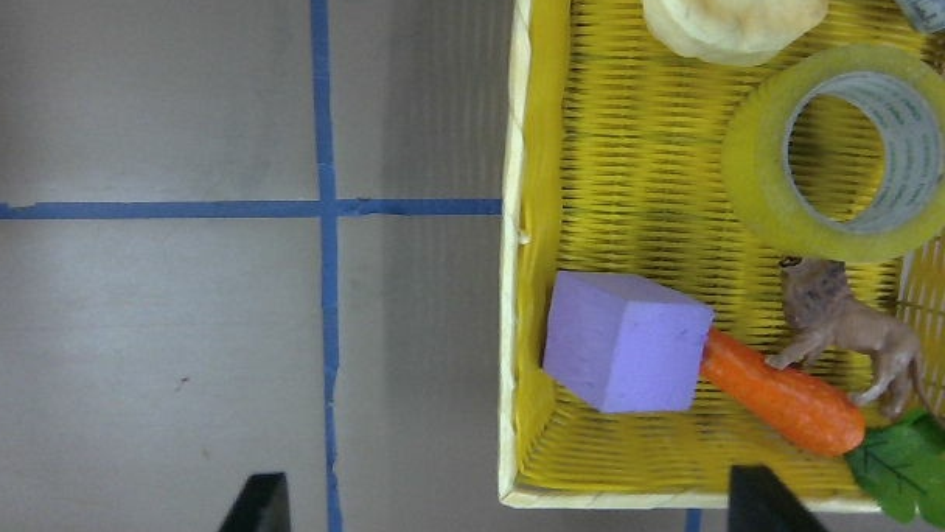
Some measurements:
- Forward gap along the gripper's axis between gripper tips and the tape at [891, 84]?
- Close to 0.224 m.
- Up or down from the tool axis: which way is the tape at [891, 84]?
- The gripper should go up.
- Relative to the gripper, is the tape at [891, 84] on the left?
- no
